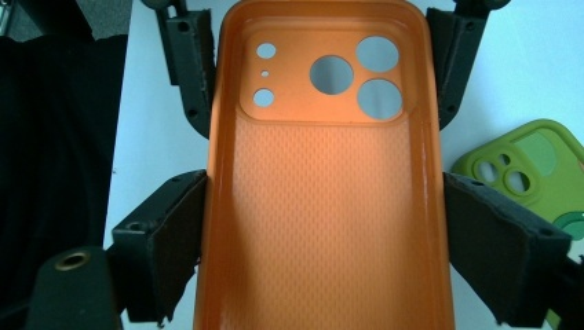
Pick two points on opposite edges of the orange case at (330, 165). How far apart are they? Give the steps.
Actual span ≈ 6.7 cm
Opposite edges: (208, 165), (440, 165)
Apparent span = 440 - 208 = 232 px
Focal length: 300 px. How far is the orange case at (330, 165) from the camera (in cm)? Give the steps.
Distance from the camera = focal length × actual span / apparent span = 300 × 6.7 / 232 = 8.7 cm
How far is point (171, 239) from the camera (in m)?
0.066
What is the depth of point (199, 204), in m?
0.081
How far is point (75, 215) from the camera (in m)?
0.234
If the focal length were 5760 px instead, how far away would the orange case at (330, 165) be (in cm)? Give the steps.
Distance from the camera = focal length × actual span / apparent span = 5760 × 6.7 / 232 = 166.3 cm
